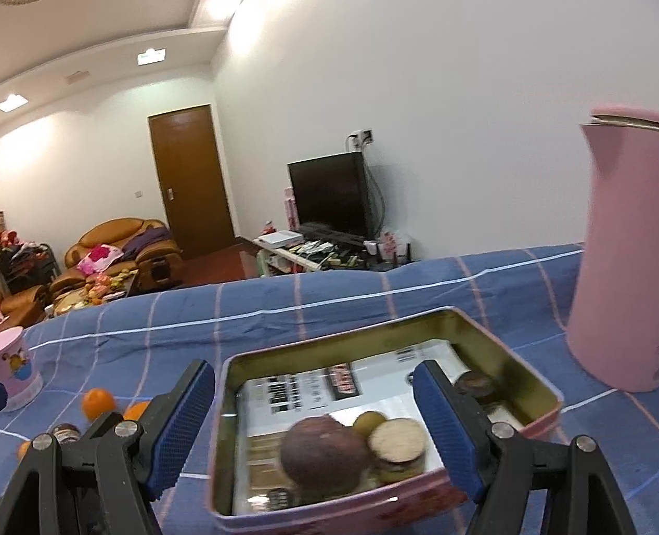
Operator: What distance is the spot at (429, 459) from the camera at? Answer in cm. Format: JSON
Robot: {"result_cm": 17.0}
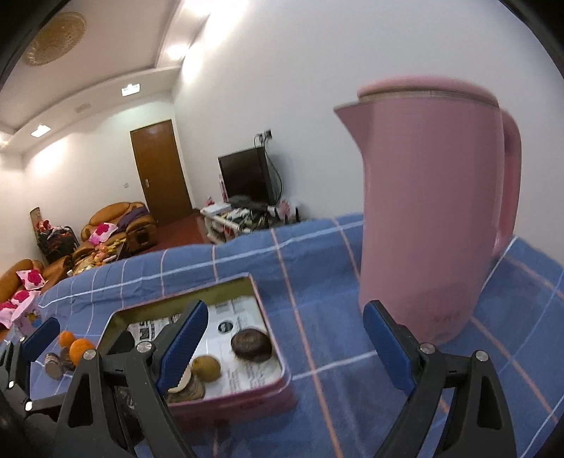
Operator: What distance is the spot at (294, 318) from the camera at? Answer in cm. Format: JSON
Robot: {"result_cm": 23.2}
